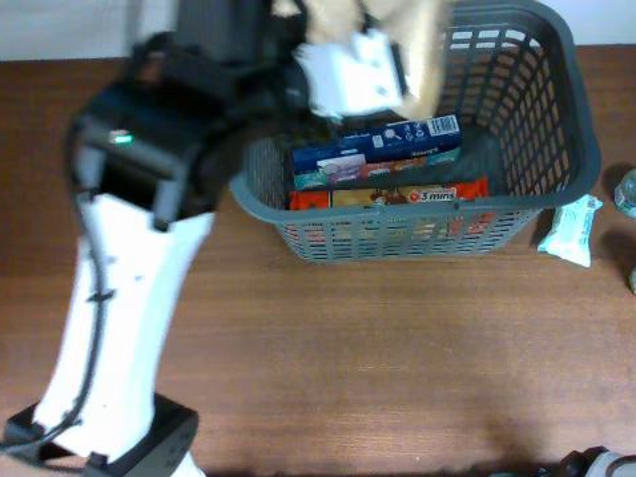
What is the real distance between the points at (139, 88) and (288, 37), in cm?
15.9
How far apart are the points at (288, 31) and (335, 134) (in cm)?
8.8
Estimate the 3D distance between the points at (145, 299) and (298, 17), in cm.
24.2
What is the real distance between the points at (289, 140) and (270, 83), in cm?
8.3
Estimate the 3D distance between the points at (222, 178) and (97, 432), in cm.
18.2
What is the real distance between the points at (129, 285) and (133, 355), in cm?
5.2
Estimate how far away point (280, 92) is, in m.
0.445
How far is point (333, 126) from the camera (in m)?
0.490
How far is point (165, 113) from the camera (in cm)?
34.3
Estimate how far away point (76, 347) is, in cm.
38.1
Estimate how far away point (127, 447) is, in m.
0.411
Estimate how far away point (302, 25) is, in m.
0.466
